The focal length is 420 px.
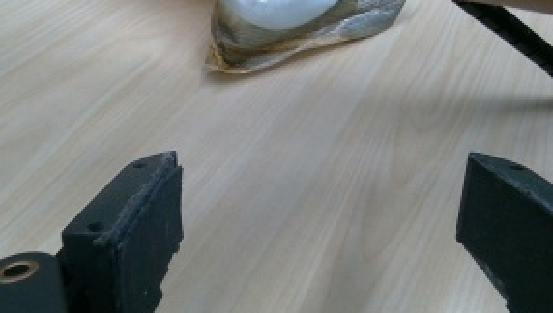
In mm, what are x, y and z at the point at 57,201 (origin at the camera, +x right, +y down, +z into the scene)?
(-98, 20, 189)

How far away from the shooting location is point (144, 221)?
3.01 inches

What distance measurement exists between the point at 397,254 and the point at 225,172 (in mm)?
86

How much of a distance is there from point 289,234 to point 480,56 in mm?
174

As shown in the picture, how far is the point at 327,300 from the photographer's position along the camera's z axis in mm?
162

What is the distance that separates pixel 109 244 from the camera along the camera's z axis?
0.066m

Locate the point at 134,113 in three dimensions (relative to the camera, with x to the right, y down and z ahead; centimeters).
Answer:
(-7.5, -2.3, 22.4)

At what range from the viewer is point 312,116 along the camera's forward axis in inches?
8.81

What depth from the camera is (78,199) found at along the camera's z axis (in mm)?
189

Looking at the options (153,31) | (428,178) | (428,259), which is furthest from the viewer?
(153,31)

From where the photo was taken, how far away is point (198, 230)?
7.12 inches

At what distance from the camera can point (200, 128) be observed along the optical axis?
217 mm

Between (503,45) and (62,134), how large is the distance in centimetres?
26.7

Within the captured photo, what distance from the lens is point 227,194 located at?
0.633 ft

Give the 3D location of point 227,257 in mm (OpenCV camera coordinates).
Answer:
(-20, 42, 173)

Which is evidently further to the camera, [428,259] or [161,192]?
[428,259]

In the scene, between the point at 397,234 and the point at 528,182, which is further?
the point at 397,234

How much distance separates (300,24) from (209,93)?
67mm

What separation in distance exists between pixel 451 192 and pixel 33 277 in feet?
0.580

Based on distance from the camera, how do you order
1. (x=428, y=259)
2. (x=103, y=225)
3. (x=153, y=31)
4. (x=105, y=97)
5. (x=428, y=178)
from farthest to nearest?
(x=153, y=31)
(x=105, y=97)
(x=428, y=178)
(x=428, y=259)
(x=103, y=225)

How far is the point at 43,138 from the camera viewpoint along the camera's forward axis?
0.212 metres

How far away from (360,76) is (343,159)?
2.55 inches

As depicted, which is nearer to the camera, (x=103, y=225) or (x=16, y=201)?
(x=103, y=225)
